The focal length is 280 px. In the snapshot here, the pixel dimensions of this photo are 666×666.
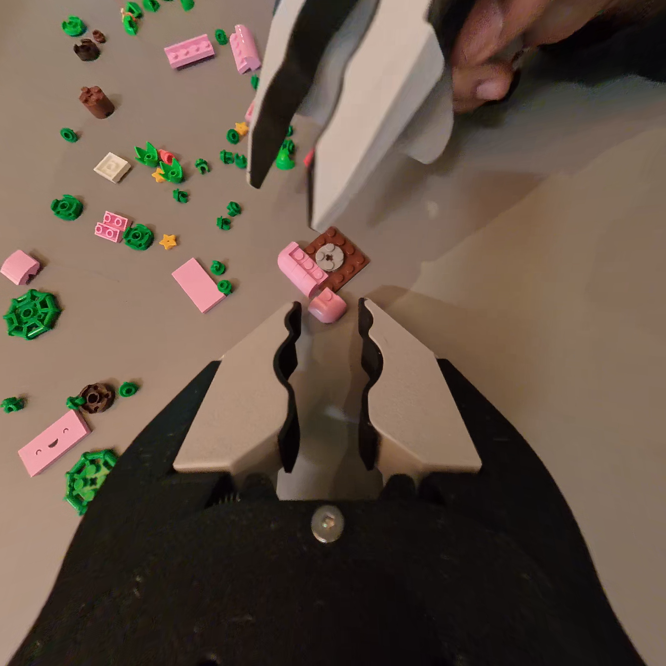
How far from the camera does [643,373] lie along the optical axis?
14.3cm

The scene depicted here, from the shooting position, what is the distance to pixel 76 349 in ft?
0.516

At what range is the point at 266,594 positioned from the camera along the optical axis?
1.66 inches

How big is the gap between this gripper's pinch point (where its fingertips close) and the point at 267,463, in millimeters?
98

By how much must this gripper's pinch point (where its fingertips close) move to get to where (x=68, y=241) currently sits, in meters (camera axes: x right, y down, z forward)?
(-0.164, -0.043, 0.021)

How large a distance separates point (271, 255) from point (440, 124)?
10.4 cm

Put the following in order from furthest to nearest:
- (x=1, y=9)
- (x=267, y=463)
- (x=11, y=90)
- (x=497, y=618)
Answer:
(x=1, y=9), (x=11, y=90), (x=267, y=463), (x=497, y=618)

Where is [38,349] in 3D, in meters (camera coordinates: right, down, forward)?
(-0.167, 0.009, 0.158)

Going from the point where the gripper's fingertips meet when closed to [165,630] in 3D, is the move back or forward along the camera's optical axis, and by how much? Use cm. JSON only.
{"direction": "back", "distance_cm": 11.4}

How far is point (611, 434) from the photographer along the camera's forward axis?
13.7 cm

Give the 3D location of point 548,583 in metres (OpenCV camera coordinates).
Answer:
(0.034, 0.039, 0.043)

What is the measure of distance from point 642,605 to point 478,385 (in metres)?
0.110

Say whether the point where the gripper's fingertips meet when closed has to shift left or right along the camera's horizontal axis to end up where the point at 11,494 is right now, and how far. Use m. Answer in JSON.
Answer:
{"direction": "left", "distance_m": 0.161}

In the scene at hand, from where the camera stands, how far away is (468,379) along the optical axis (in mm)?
146

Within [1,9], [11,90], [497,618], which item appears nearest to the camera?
[497,618]

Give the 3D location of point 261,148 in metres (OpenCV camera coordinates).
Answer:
(-0.033, -0.085, 0.129)

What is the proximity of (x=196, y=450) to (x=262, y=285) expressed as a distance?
11.1cm

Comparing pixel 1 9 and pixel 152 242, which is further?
pixel 1 9

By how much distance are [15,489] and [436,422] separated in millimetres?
207

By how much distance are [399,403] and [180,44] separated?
0.283 m

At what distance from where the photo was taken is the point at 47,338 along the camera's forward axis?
6.27 inches

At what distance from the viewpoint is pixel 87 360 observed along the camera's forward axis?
155mm

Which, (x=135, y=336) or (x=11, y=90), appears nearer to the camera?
(x=135, y=336)

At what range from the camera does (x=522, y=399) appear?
143 millimetres

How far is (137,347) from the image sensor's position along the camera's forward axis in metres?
0.156

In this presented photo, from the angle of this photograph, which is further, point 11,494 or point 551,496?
point 11,494

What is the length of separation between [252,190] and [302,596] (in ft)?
0.638
